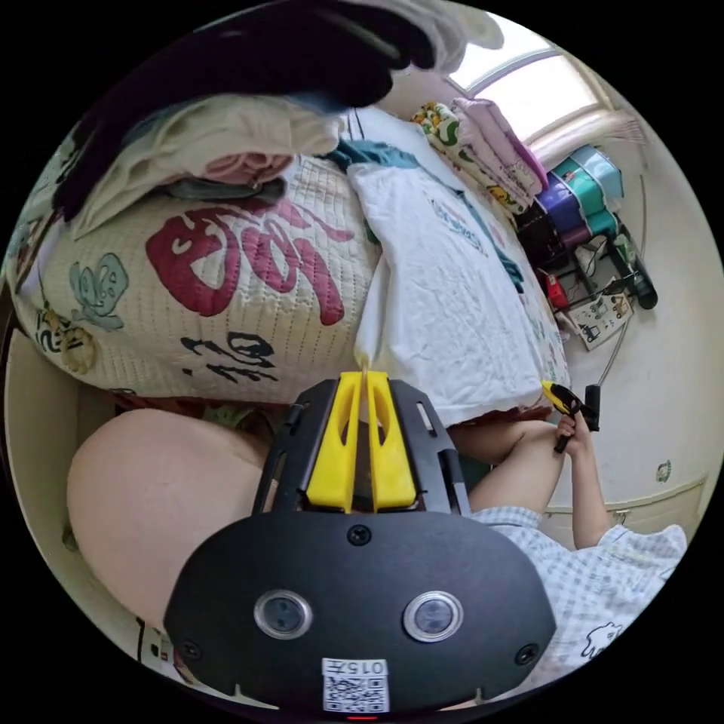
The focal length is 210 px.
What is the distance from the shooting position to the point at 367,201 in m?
0.301

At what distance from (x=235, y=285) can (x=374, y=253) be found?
8.03 inches

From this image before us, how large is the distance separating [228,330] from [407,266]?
0.865 feet

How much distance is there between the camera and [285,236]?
0.213 metres

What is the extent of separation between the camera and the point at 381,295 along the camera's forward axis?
264mm

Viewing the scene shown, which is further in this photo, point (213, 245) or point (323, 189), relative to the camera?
point (323, 189)

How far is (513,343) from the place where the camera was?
0.482 metres

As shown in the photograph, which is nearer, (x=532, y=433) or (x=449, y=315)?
(x=449, y=315)

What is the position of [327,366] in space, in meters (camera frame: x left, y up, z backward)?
(0.047, 0.003, -0.277)

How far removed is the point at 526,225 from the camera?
4.839 feet

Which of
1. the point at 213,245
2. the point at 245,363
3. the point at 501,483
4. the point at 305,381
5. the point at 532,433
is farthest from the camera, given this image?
the point at 532,433

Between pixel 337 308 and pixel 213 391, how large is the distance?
0.813 feet

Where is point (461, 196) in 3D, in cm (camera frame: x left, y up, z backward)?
(-38.2, 66.8, -60.6)

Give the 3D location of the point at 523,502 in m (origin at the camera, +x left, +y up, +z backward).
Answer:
(-0.450, -0.377, -0.424)

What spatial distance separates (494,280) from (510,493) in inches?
24.44

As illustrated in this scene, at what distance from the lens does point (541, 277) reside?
181.8cm

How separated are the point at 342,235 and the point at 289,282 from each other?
124 millimetres

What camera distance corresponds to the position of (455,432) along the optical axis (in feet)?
2.712

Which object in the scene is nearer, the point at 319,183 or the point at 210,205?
the point at 210,205

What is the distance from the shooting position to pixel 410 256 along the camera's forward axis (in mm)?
313

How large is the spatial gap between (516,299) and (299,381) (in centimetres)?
77.9

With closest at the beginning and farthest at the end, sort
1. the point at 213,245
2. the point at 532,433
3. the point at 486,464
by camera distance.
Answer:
the point at 213,245
the point at 532,433
the point at 486,464

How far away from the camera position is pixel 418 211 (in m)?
0.378
